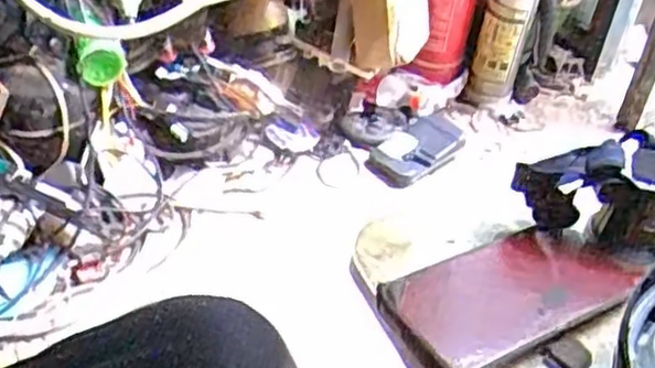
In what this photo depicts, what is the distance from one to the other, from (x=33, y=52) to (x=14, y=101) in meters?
0.078

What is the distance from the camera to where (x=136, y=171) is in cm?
121.8

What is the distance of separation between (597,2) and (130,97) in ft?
3.075

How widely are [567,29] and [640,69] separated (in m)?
0.166

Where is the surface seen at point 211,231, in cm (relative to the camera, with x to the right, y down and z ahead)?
(-18.4, 7.6, 123.3)

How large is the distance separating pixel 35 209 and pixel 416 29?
2.128ft

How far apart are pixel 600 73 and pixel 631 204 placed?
1.266 metres

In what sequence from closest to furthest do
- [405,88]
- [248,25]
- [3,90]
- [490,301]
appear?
1. [490,301]
2. [3,90]
3. [248,25]
4. [405,88]

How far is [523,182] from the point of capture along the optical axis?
1.825ft

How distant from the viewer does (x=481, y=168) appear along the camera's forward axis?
57.30 inches

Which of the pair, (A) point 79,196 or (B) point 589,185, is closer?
(B) point 589,185

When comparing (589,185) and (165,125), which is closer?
(589,185)

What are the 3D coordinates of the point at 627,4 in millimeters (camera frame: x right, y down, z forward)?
(621, -370, 1594)

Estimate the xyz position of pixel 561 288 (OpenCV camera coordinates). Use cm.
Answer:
(15.3, 6.8, 50.8)

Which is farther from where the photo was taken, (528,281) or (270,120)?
(270,120)

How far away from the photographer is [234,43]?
1327mm

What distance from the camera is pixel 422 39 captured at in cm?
130.3

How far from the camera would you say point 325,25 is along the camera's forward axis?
54.65 inches

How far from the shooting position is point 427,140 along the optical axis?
1420mm

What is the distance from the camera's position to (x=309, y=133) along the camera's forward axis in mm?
1389

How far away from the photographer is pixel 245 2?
4.173 feet

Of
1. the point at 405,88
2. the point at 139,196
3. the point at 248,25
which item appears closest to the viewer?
the point at 139,196

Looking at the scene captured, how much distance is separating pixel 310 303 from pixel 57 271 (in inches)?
14.30
